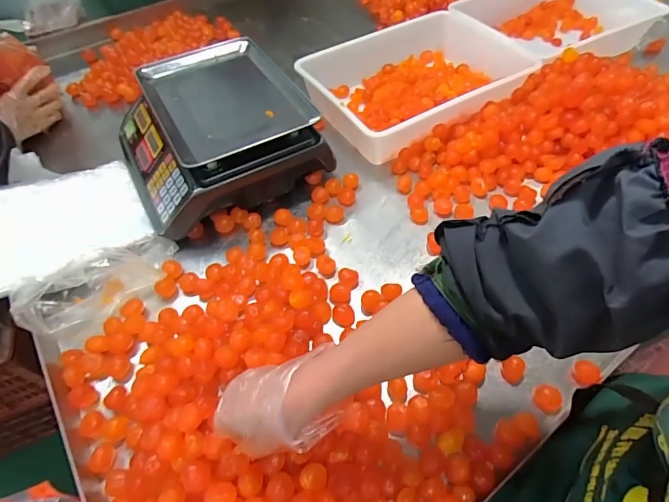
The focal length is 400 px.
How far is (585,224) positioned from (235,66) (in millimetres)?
695

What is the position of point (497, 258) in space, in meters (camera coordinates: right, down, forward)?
(0.125, 0.006, 0.307)

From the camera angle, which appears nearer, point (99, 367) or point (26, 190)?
point (99, 367)

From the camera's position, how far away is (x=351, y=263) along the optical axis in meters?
0.65

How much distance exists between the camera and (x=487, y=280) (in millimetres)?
305

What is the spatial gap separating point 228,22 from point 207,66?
0.42 m

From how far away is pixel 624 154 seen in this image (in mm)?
242

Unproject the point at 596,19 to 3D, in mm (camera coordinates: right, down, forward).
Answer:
(669, -590, 1023)

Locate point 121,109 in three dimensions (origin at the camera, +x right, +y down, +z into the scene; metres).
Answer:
(-0.484, -0.322, 0.911)

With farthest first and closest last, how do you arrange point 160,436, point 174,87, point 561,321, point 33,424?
1. point 33,424
2. point 174,87
3. point 160,436
4. point 561,321

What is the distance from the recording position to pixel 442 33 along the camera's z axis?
948 millimetres

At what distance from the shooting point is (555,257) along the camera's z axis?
0.850 feet

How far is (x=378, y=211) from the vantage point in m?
0.72

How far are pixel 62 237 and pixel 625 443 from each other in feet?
2.61

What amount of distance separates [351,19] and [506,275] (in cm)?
111.2

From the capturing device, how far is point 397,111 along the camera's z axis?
812mm

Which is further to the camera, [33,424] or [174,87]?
[33,424]

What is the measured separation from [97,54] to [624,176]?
3.898 ft

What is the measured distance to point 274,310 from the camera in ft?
1.88

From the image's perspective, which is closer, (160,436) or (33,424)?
(160,436)

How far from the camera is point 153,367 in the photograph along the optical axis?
0.53 m

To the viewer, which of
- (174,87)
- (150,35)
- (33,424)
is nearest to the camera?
(174,87)

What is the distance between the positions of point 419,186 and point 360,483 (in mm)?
481
